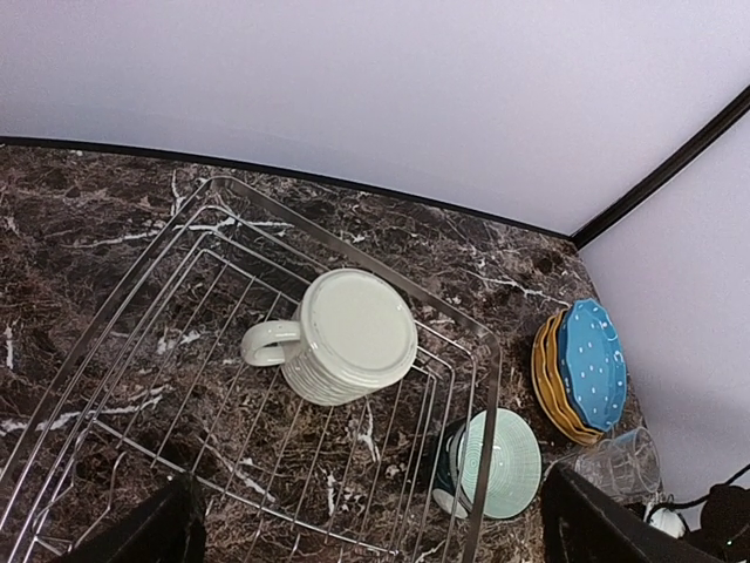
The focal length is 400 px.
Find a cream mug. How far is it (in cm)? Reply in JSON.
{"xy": [347, 346], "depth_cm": 29.2}
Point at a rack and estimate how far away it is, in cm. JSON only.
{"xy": [152, 399], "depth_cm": 30.2}
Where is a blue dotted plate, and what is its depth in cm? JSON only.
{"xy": [592, 363], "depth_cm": 51.9}
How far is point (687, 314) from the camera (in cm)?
64.7
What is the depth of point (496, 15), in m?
0.382
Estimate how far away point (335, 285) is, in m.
0.316
